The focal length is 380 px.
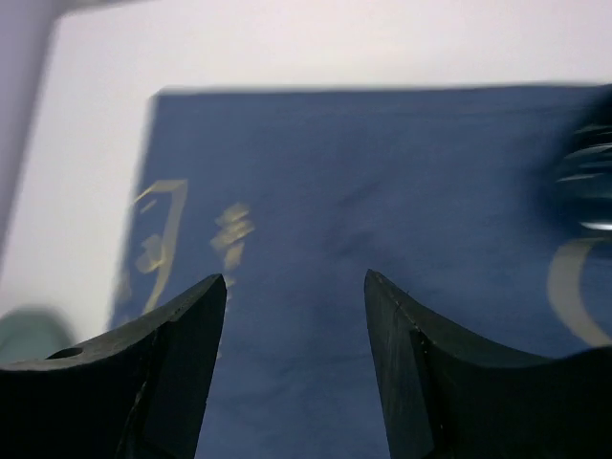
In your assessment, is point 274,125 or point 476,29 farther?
point 274,125

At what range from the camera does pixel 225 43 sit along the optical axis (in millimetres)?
441

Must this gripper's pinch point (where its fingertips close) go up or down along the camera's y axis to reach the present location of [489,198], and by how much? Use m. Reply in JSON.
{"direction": "up", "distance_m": 0.045}

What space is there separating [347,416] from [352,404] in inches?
0.42

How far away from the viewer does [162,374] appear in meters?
0.085

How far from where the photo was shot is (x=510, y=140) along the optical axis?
280 millimetres

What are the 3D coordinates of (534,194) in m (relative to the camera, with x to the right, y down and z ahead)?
(0.163, -0.027, 0.270)

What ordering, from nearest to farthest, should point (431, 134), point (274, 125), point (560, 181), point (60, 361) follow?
point (60, 361) < point (560, 181) < point (431, 134) < point (274, 125)

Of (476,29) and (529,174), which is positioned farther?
(476,29)

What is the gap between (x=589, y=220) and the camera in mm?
251

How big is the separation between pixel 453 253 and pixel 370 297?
174 mm

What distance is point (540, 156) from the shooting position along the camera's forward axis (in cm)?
27.1

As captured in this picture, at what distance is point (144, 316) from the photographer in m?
0.098

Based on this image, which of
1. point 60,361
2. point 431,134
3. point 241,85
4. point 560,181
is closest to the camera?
point 60,361

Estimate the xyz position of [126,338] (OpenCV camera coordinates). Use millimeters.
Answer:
(-41, 24, 85)

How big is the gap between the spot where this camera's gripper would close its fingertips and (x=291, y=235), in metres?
0.204

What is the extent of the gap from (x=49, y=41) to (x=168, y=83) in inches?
12.04

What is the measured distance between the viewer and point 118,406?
2.61 inches

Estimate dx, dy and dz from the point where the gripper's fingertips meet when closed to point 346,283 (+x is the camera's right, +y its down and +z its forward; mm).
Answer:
(38, 24, 175)

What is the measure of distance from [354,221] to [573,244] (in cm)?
15.9

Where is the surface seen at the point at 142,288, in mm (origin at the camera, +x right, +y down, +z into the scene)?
(-190, 64, 433)

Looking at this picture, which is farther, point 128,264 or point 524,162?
point 128,264

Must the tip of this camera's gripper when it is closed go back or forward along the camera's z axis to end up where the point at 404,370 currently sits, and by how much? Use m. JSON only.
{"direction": "back", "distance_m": 0.059}

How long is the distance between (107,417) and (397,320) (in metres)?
0.067

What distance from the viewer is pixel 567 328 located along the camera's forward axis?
0.831ft

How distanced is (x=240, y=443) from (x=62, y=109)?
544 mm

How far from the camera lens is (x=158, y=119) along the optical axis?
0.464 m
